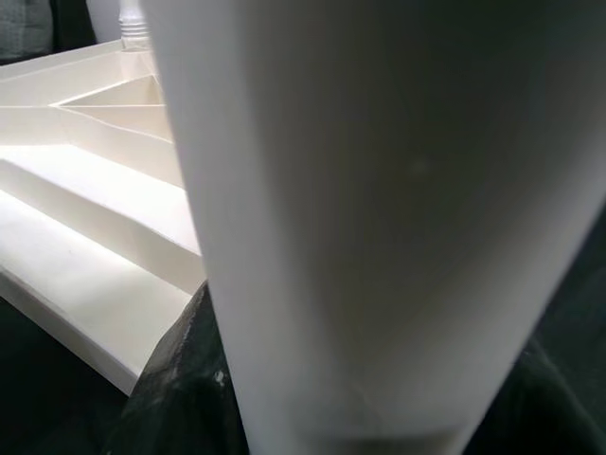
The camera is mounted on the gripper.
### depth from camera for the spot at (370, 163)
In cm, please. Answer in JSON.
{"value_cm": 4.7}

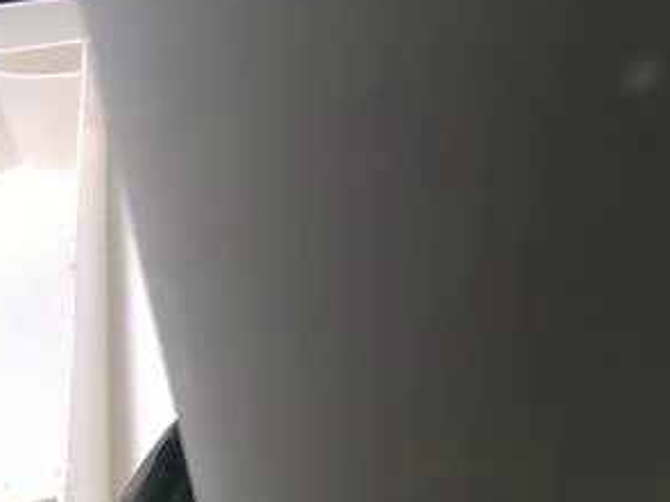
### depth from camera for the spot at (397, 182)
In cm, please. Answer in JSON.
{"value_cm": 4.7}

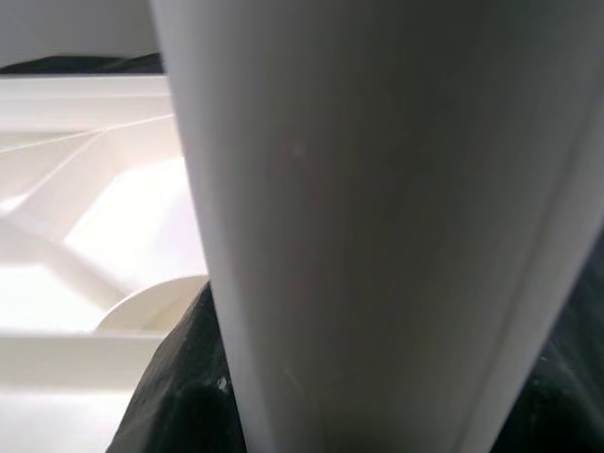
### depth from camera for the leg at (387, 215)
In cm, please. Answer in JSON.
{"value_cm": 4.8}

